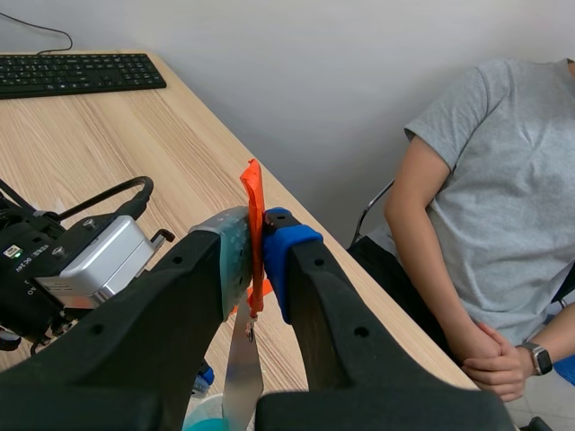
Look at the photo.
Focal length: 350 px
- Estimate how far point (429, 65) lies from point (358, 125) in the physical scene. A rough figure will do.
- approx. 22 cm
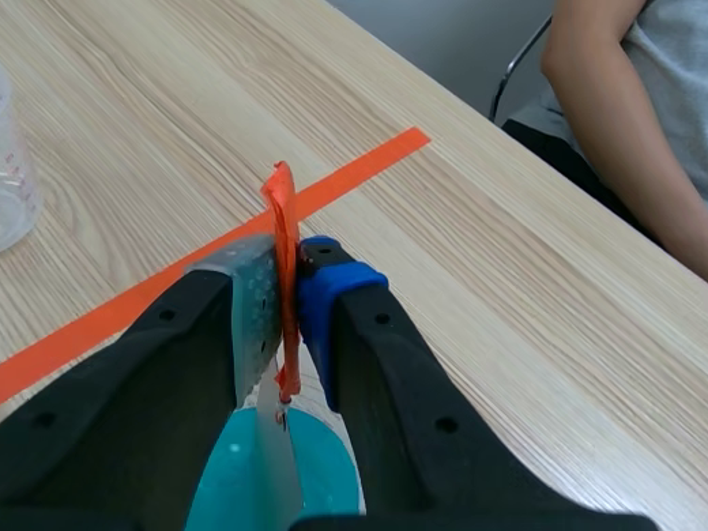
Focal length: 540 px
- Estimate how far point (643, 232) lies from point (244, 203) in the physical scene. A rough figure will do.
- approx. 48 cm
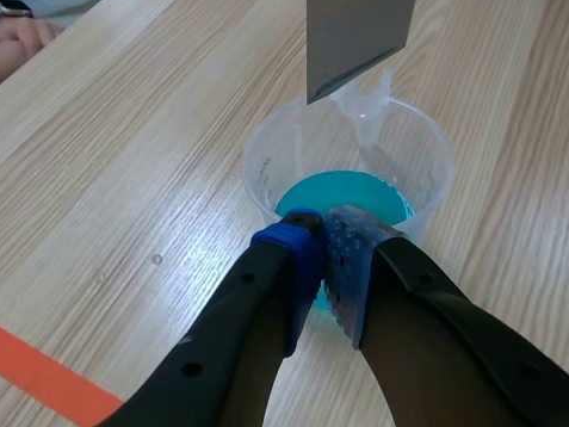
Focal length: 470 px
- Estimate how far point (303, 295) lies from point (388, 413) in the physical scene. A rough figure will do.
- approx. 15 cm
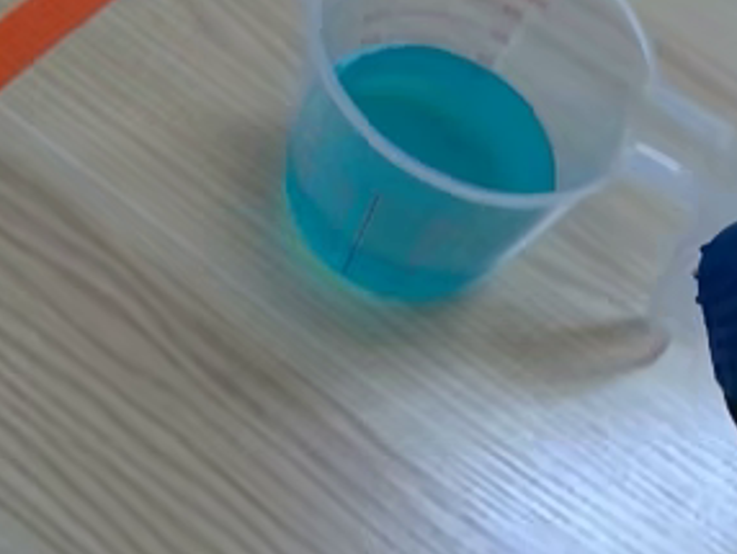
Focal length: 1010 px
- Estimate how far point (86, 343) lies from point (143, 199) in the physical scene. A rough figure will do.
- approx. 5 cm
